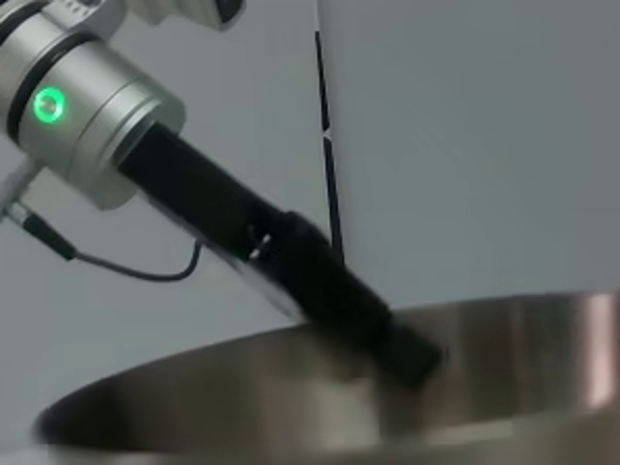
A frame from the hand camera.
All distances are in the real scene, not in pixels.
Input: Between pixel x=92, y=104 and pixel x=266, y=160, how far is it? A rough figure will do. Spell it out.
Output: five hundred nine millimetres
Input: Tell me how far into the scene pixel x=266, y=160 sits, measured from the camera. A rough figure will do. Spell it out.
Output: nine hundred eighty-nine millimetres
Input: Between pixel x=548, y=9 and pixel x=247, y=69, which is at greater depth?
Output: pixel x=247, y=69
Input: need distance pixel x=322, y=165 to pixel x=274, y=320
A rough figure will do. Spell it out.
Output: one hundred thirty-three millimetres
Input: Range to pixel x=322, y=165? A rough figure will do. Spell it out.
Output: one thousand twenty millimetres
